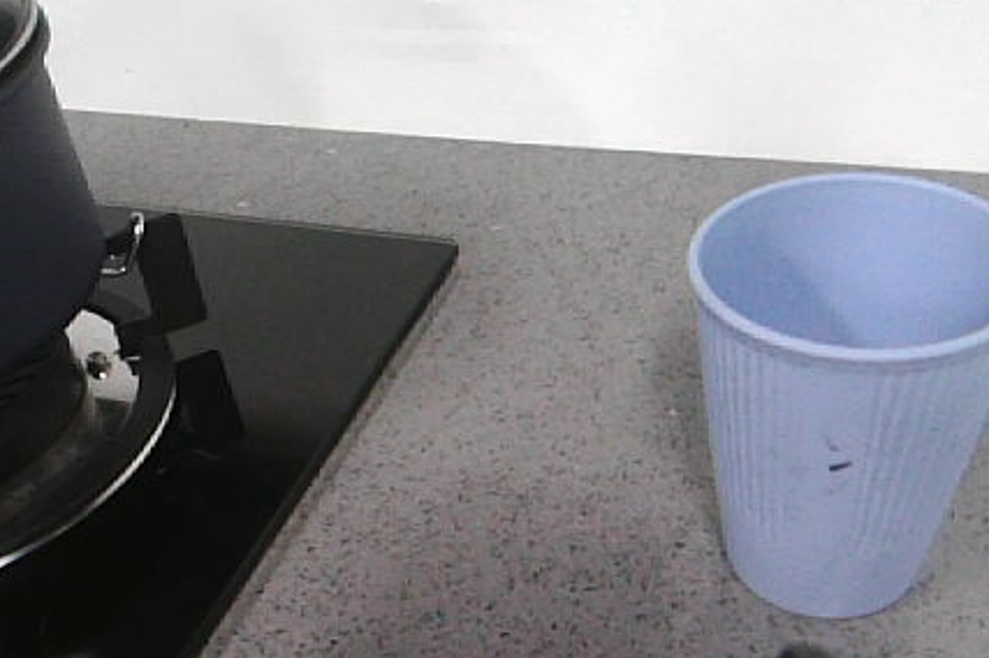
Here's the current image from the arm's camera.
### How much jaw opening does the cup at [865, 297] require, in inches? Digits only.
3.0

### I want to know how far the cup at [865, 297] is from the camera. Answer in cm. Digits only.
31.3

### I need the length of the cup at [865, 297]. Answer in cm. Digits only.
12.2

